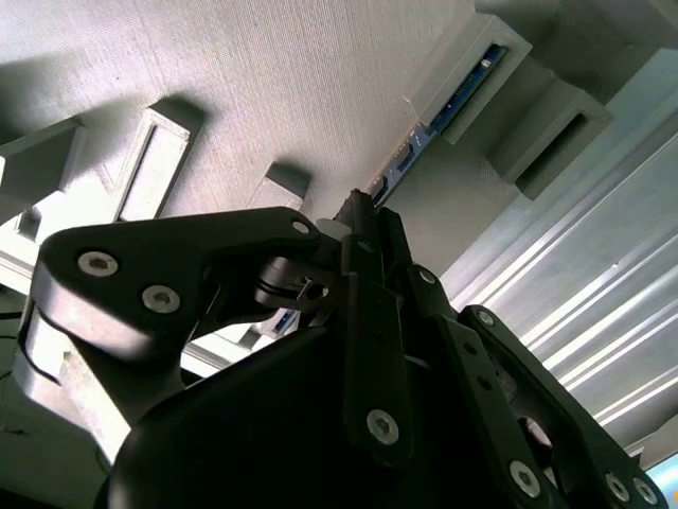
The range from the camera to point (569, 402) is 9.9 cm.
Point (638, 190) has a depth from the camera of 17.2 cm.
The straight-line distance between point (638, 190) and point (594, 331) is 7.8 cm.
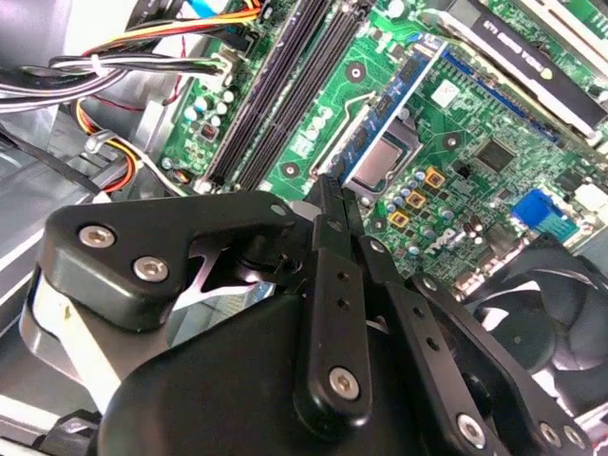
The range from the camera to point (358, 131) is 18.5 cm.
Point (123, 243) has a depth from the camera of 7.7 cm.
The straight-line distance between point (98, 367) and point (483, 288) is 22.2 cm.
